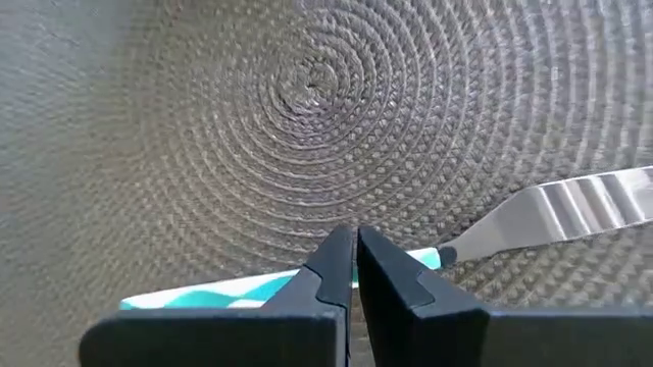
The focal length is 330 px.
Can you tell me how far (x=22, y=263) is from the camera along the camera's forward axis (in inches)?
5.79

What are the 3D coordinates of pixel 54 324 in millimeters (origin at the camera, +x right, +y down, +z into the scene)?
(-118, 61, 143)

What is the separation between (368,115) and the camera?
120 mm

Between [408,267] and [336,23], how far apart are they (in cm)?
9.4

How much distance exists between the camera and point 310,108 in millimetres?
125

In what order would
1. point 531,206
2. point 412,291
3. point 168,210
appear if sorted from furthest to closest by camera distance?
1. point 168,210
2. point 531,206
3. point 412,291

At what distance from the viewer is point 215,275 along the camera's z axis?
0.13 m

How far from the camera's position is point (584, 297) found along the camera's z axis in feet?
0.34

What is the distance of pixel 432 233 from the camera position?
11.5cm

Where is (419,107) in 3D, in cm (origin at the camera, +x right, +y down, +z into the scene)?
(3.3, -2.7, 11.7)

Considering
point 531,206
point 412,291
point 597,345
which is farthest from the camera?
point 531,206

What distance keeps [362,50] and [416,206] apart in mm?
60

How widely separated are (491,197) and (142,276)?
138 mm

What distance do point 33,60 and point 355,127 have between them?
152 millimetres

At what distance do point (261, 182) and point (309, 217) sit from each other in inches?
0.91

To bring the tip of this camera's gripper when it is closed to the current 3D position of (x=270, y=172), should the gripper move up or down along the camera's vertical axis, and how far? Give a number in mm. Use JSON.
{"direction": "up", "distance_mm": 23}

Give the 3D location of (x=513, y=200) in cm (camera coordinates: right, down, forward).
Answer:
(6.2, 0.5, 11.0)

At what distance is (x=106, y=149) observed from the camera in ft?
0.46

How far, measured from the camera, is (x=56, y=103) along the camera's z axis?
14.7 centimetres

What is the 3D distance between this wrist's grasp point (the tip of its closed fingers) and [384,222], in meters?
0.01

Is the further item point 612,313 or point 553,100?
point 553,100

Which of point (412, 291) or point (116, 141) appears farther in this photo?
point (116, 141)

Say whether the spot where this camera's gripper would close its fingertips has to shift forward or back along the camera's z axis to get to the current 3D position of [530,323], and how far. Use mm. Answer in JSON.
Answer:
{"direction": "back", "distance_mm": 75}

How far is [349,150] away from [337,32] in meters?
0.04

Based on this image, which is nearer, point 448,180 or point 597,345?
point 597,345

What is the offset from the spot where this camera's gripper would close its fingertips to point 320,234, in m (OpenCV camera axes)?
(-0.013, 0.000, 0.013)

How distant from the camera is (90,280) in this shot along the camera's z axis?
0.14m
